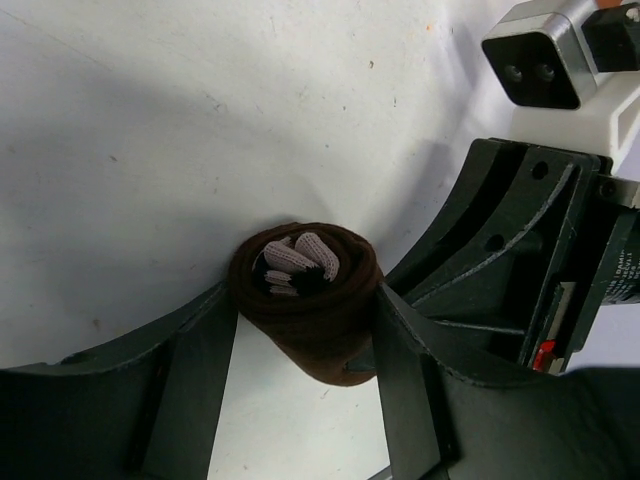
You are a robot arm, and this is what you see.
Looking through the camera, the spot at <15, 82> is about 8.7 centimeters away.
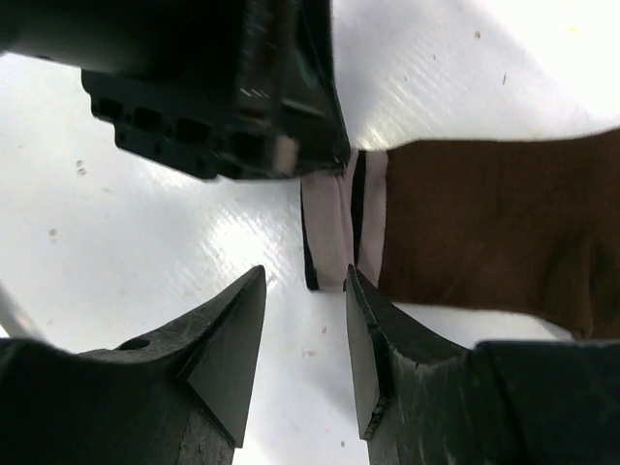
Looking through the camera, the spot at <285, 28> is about 9.0 centimeters away.
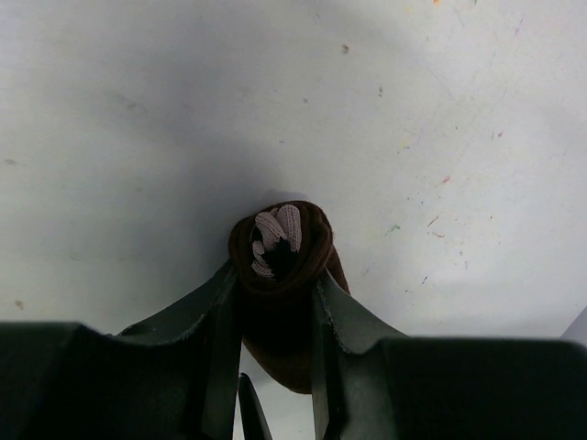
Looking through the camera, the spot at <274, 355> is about 13.7 centimeters away.
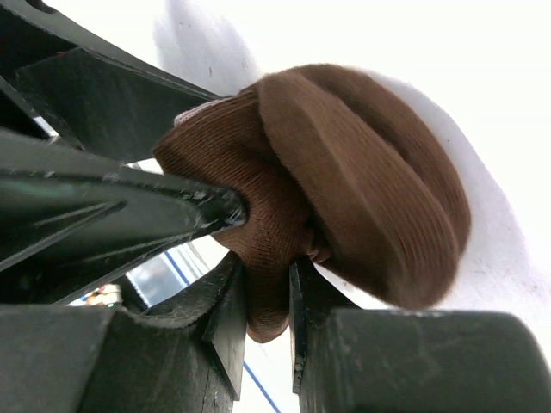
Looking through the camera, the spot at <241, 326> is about 11.0 centimeters away.
